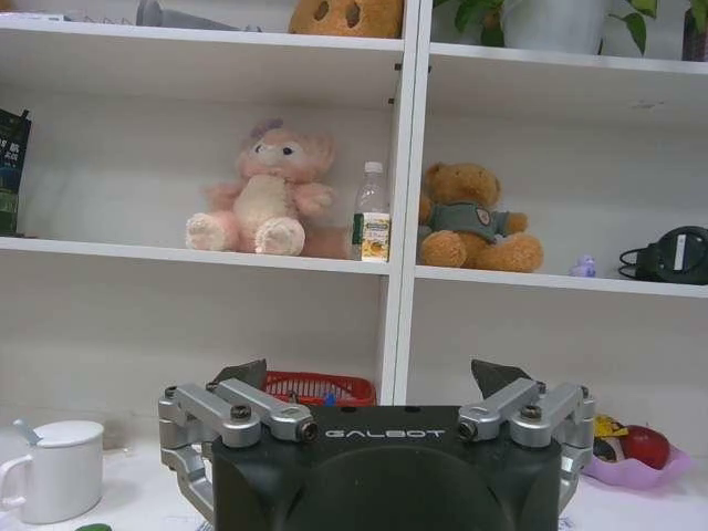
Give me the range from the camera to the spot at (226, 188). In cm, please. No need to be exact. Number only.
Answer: 80
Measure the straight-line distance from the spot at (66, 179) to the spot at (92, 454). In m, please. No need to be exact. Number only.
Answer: 0.61
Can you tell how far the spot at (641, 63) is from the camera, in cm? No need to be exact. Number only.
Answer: 66
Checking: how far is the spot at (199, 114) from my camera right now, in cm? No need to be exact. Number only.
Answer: 89
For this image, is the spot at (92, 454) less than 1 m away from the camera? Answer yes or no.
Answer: yes
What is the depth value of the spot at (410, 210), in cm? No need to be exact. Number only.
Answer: 66
